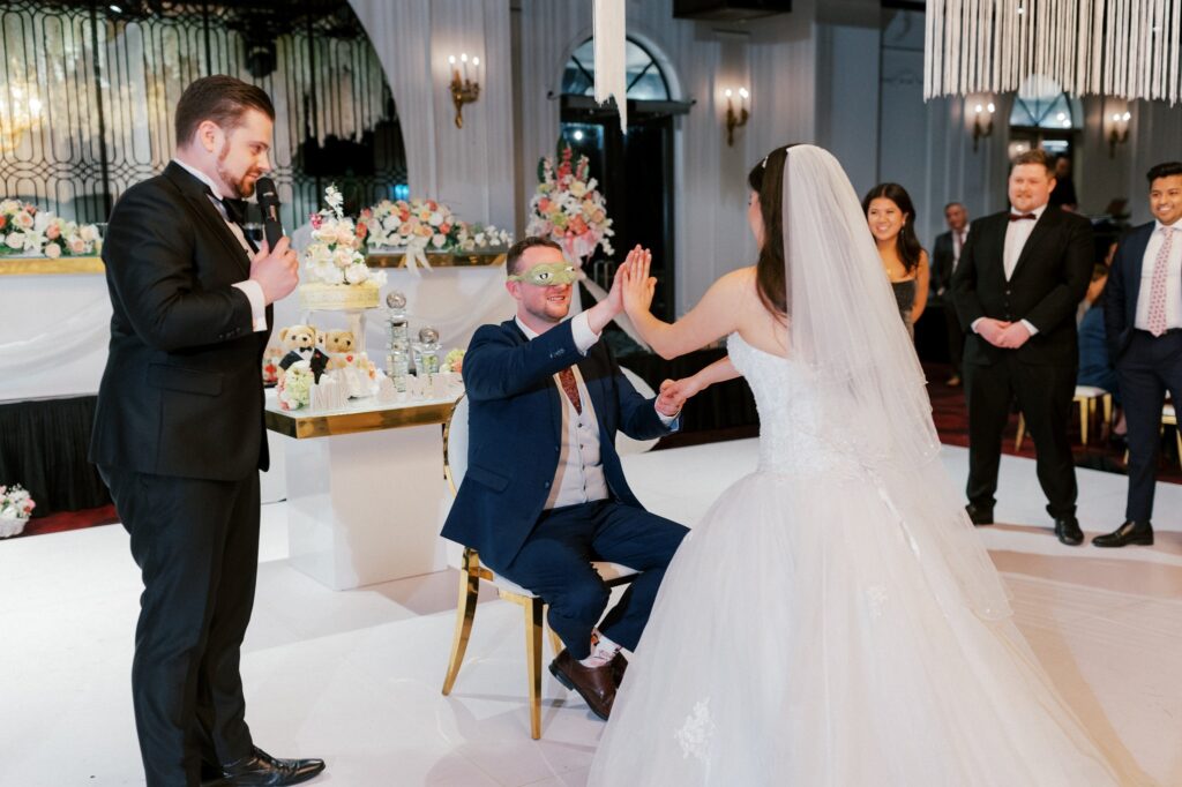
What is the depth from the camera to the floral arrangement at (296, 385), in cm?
448.0
